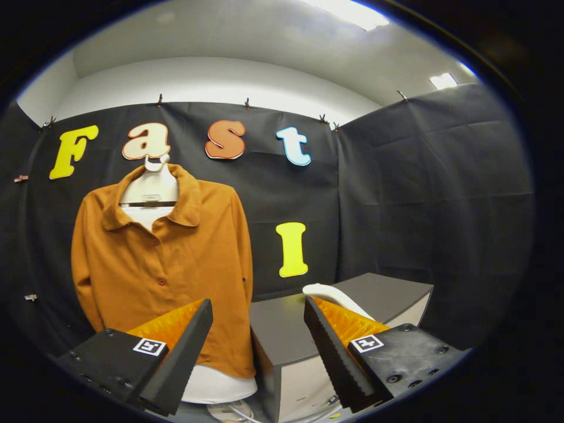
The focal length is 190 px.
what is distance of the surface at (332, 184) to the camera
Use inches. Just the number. 45.9
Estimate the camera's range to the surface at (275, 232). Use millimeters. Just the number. 934
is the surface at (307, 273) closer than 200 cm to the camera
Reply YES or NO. YES
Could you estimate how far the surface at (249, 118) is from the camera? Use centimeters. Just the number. 96.3
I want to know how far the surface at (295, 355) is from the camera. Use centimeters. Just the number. 25.2
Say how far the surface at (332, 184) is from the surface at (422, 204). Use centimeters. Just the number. 56.8
